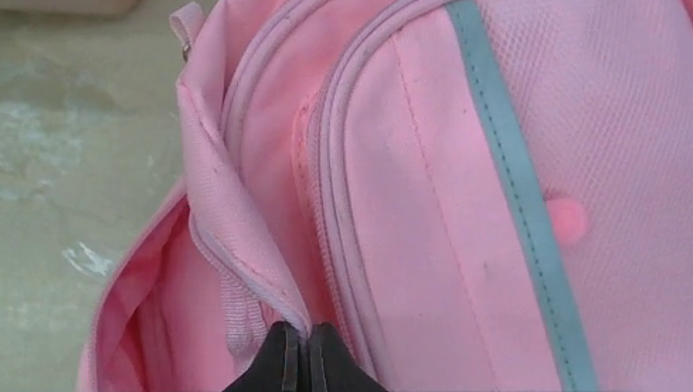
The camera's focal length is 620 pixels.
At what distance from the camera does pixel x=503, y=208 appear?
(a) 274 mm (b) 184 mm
b
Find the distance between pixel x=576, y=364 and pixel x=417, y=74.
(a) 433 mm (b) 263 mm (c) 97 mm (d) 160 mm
c
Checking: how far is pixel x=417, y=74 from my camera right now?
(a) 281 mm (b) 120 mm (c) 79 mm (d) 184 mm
d
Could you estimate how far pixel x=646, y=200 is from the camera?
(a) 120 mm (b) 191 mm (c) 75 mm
b
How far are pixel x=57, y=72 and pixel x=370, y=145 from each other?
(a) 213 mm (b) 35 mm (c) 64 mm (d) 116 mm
a
